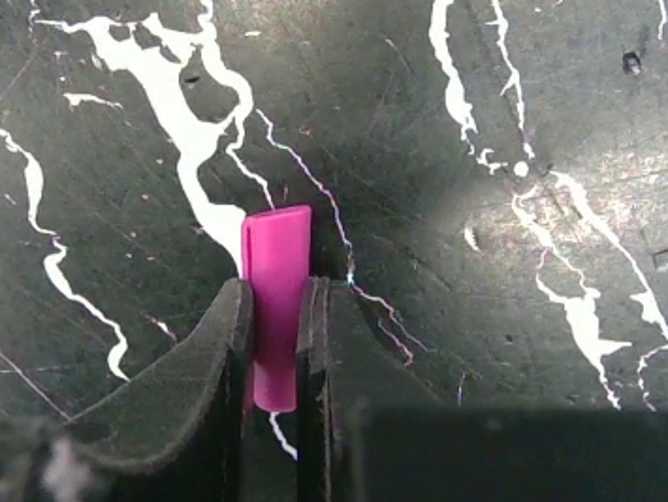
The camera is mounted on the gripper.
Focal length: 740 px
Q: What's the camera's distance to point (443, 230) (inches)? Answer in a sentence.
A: The range from the camera to point (443, 230) is 5.8 inches.
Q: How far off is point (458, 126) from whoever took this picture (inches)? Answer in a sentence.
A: Point (458, 126) sits 5.5 inches from the camera.
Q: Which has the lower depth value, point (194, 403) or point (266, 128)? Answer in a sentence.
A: Of point (194, 403) and point (266, 128), the lower depth value goes to point (194, 403).
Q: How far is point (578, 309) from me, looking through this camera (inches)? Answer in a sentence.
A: Point (578, 309) appears at a camera distance of 5.9 inches.
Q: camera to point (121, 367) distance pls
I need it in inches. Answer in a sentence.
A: The camera is separated from point (121, 367) by 6.4 inches.
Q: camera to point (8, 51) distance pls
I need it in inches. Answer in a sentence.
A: Relative to the camera, point (8, 51) sits at a depth of 5.6 inches.
